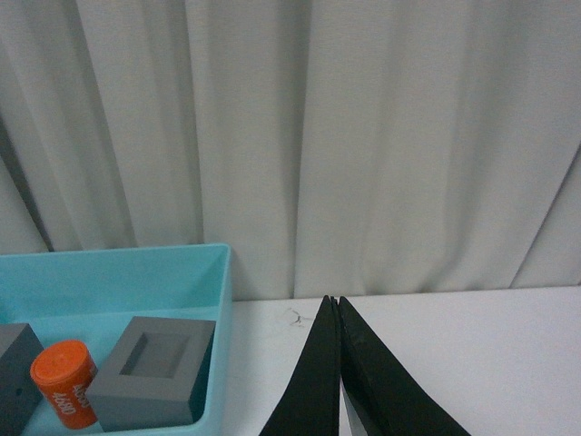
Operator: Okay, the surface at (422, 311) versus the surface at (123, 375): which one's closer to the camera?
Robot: the surface at (123, 375)
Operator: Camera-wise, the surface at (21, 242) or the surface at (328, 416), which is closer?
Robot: the surface at (328, 416)
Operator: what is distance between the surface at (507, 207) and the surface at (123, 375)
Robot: 449 mm
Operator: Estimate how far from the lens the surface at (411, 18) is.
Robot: 323 mm
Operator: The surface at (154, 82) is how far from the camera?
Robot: 343 mm
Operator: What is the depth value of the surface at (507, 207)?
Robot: 432 mm
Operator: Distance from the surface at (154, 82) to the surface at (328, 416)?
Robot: 356 mm
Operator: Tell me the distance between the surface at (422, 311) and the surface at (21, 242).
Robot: 524 mm
